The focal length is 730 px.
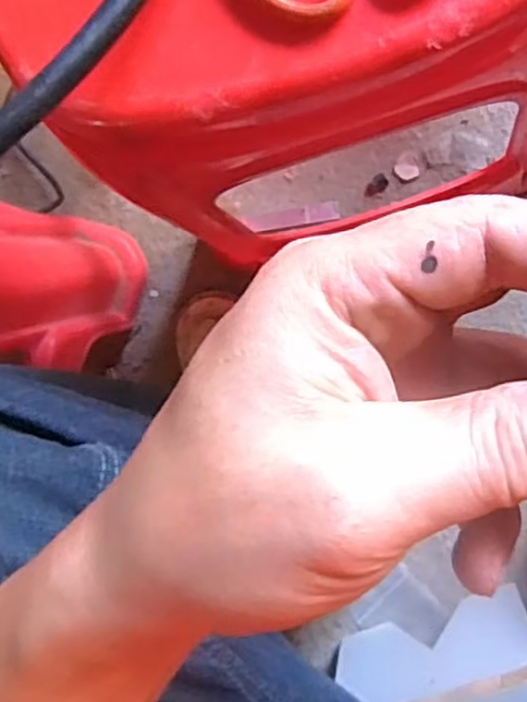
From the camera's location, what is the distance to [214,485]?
6.04 inches

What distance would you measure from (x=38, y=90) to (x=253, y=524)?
0.584 ft

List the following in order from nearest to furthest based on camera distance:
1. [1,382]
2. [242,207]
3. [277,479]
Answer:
[277,479]
[1,382]
[242,207]

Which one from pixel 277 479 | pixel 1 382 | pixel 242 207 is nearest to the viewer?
pixel 277 479

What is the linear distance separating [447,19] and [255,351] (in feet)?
0.562

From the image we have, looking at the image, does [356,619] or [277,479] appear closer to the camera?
[277,479]

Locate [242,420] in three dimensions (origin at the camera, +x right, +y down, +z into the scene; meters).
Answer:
(-0.003, 0.013, 0.153)

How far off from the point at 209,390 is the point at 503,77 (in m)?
0.274

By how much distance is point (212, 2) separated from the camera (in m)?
0.268

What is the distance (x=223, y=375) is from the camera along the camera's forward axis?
0.513 feet

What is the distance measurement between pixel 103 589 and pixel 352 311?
8.2cm

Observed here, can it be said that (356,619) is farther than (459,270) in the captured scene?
Yes

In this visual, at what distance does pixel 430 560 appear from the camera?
0.712 meters

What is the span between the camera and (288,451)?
0.483ft

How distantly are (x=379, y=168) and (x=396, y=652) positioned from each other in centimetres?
42.8

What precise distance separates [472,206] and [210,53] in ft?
0.527

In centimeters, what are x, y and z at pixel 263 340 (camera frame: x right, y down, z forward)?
(0.0, -0.3, 15.4)

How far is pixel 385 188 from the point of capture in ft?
2.206

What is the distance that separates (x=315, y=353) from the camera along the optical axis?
152 millimetres

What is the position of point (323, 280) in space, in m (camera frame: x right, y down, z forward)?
(0.013, -0.015, 0.153)

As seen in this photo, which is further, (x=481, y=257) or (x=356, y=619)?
(x=356, y=619)

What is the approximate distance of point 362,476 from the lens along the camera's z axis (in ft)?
0.473

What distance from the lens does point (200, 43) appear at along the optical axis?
271 mm
